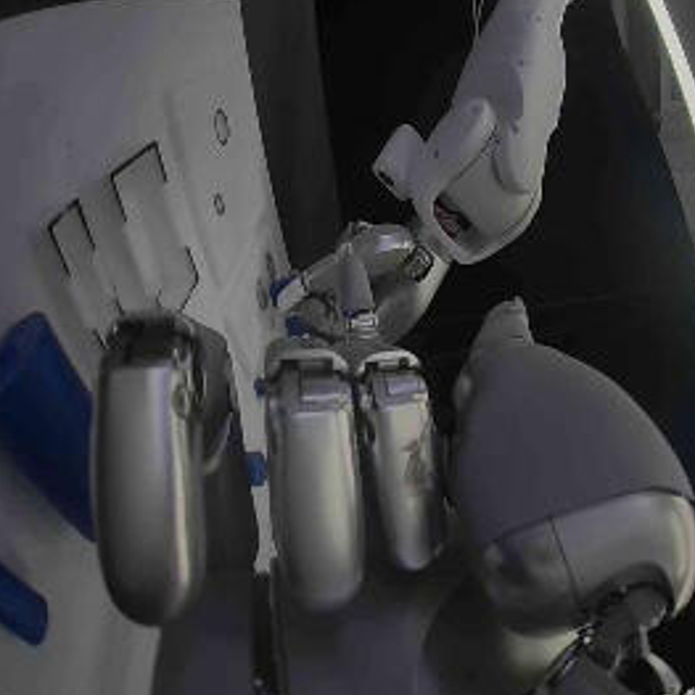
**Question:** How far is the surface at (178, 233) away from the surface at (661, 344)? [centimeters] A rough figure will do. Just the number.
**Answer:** 115

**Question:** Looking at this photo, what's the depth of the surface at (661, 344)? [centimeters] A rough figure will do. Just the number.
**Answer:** 76

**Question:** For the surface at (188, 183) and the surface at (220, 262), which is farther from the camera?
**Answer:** surface at (220, 262)

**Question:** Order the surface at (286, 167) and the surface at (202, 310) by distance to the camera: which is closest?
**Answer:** surface at (202, 310)

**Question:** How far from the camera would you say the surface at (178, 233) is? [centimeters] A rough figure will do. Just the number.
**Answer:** 19

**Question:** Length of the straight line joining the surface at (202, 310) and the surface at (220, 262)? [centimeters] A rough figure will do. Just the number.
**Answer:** 4

